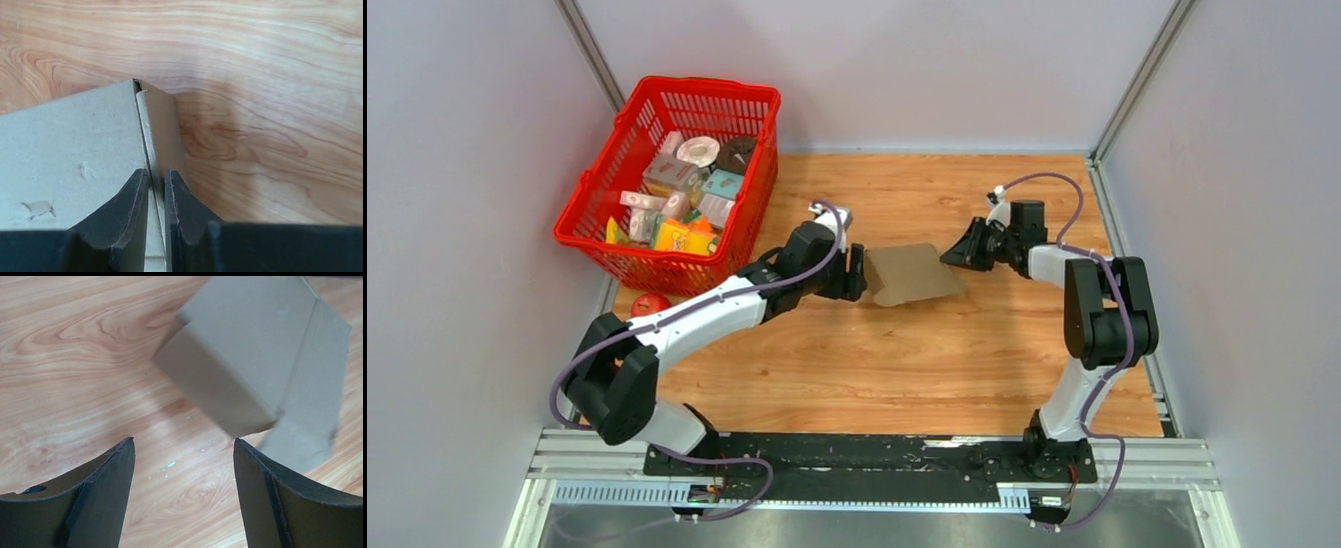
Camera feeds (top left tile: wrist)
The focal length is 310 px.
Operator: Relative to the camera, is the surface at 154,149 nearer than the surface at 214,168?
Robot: Yes.
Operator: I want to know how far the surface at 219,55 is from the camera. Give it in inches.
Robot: Estimated at 6.6 inches.
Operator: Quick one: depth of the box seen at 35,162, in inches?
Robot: It's roughly 6.5 inches from the lens.
